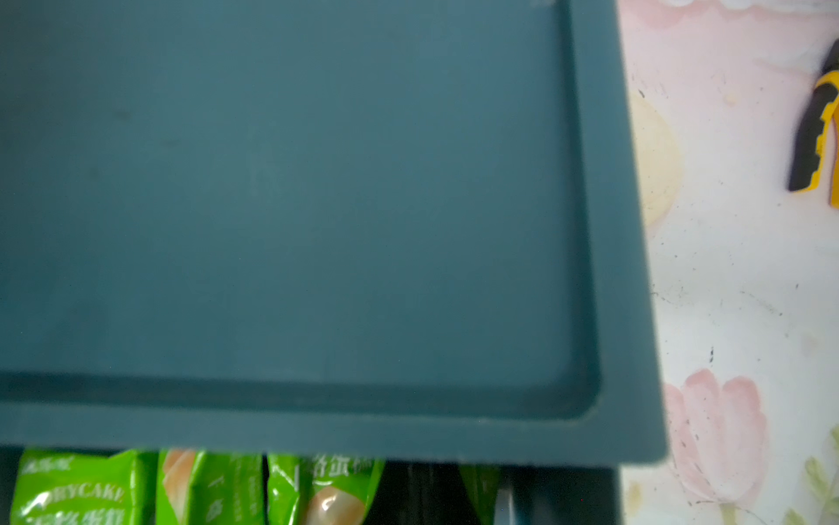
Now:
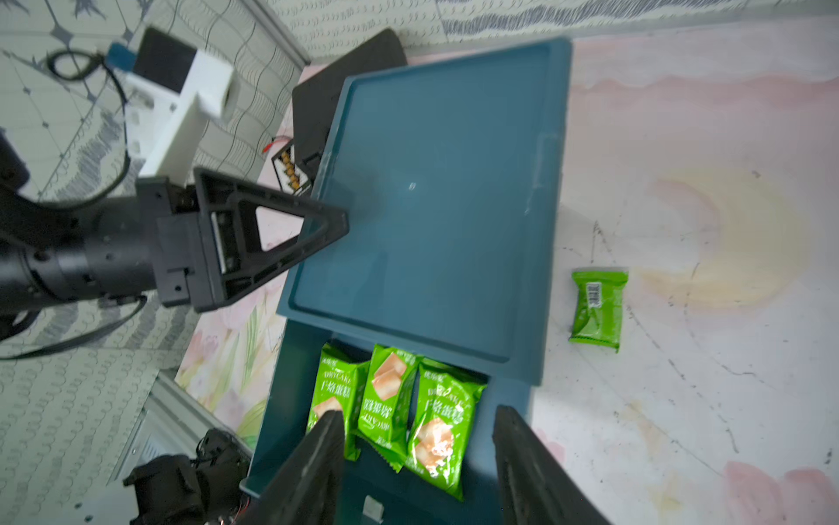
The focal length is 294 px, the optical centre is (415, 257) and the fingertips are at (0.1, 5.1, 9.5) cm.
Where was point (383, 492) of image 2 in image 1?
out of view
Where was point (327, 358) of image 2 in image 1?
[40, 460]
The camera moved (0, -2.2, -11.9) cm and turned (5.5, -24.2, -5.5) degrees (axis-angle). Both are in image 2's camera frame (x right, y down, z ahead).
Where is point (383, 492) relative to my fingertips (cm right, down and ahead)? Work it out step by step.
Same point in image 1: out of view, so can't triangulate
Estimated depth ≈ 22.1 cm
Right of the camera ≈ -2.3 cm
Down from the camera ≈ 16.5 cm
From the fingertips = (right, down, depth) - fingertips = (-2.3, 16.5, 22.1) - (0.1, 5.1, 9.5) = (-2.4, 11.4, 12.6) cm
If I closed now, would that point be between the fingertips? no
